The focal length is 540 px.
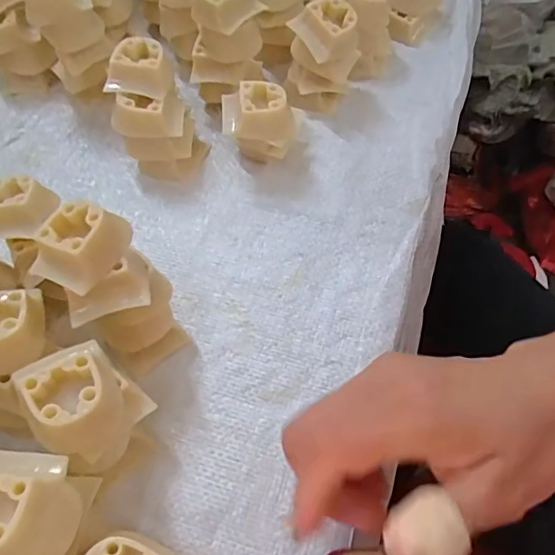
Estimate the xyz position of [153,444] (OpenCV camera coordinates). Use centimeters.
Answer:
(-6.4, 8.6, 27.4)

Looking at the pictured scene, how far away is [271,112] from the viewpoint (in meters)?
0.346

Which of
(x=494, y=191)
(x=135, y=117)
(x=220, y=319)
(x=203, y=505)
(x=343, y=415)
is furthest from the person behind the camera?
(x=494, y=191)

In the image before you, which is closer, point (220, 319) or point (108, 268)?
point (108, 268)

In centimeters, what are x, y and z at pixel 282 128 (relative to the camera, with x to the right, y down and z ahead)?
(0.4, -9.4, 35.4)

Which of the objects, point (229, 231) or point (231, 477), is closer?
point (231, 477)

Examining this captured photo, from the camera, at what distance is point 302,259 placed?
335 millimetres

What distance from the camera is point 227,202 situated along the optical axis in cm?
36.6

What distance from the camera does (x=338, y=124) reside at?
0.401m

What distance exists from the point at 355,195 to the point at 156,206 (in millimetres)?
132

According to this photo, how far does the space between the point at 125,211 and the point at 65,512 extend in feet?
0.670

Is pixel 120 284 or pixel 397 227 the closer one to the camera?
pixel 120 284

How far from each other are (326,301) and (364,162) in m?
0.114

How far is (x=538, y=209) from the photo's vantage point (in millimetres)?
1209

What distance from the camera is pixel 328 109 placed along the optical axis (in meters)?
0.411

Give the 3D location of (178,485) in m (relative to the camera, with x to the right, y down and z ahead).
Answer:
(-0.049, 0.103, 0.260)

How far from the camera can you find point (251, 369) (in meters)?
0.293

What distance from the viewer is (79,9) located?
388 millimetres

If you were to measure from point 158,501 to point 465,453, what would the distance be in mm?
158

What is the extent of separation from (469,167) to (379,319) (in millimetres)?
1069

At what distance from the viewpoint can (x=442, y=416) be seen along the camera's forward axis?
0.540 ft

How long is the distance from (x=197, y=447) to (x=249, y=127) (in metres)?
0.196

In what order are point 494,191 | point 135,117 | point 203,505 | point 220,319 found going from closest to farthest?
point 203,505
point 220,319
point 135,117
point 494,191
